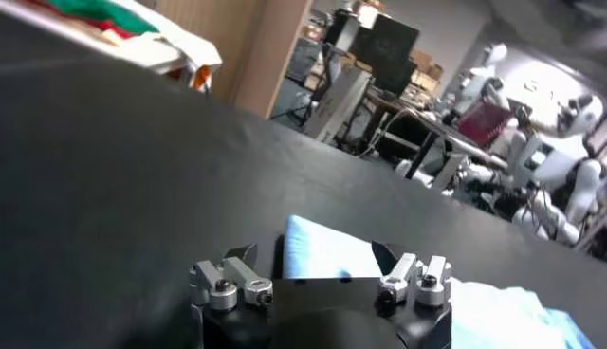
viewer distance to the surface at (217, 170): 13.3 in
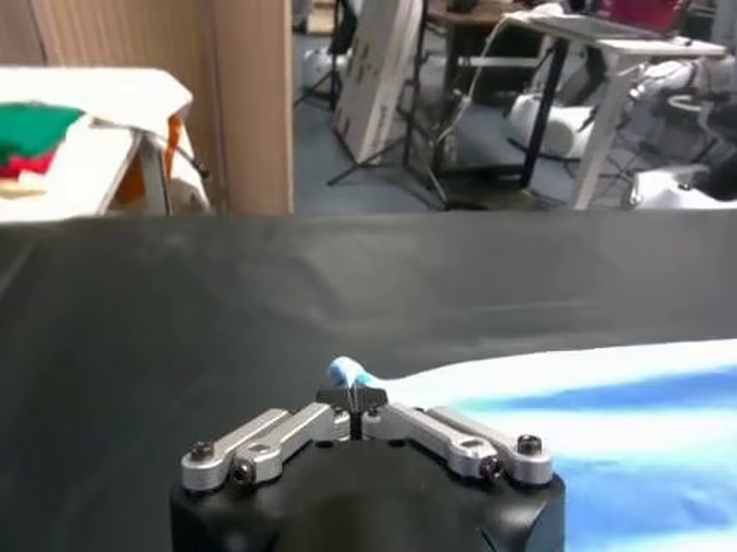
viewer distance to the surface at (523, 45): 140.7 in
